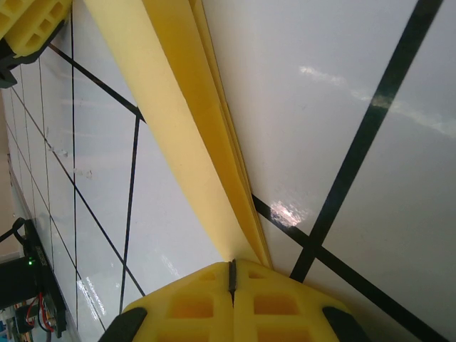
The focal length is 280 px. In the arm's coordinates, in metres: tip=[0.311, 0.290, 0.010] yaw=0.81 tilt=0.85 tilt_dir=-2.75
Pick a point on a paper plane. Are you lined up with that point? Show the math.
Paper plane: at (179, 128)
Spot straight below the gripper: (242, 273)
Error right in the picture ≈ -0.013 m
Error up in the picture ≈ 0.050 m
Picture right, in the arm's axes = (cos(yaw), sin(yaw)) = (cos(0.81), sin(0.81)) = (0.689, 0.724)
Picture up, in the arm's axes = (-sin(yaw), cos(yaw)) = (-0.724, 0.689)
Move = error right · picture right + error up · picture up = -0.013 · (0.689, 0.724) + 0.050 · (-0.724, 0.689) = (-0.045, 0.025) m
Goal = tip + move = (0.311, 0.290) + (-0.045, 0.025) = (0.266, 0.315) m
Length of the move = √((-0.045)² + 0.025²) = 0.051 m
Lined up (within 0.02 m)? 0.051 ≥ 0.02, so no
